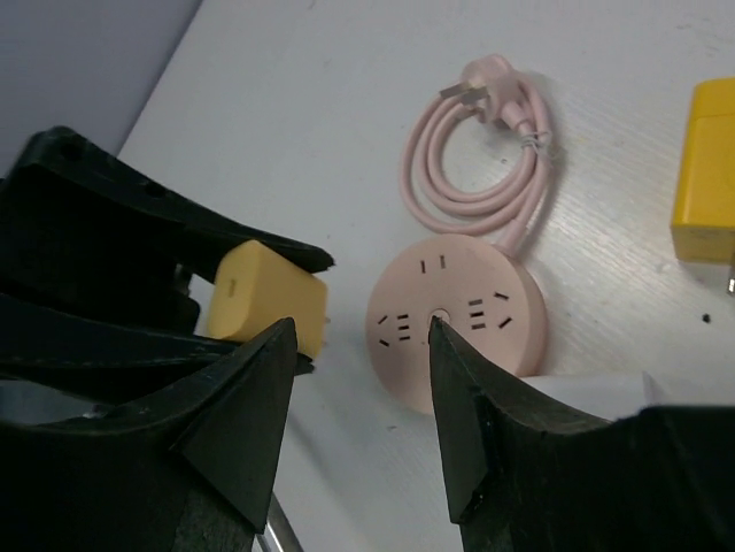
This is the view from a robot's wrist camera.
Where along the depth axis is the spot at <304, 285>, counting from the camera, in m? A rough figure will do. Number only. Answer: 0.19
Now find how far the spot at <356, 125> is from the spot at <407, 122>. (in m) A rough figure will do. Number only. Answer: 0.05
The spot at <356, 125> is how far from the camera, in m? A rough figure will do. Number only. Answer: 0.36
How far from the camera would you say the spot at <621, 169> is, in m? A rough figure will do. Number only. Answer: 0.24
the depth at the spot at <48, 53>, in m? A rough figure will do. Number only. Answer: 0.52
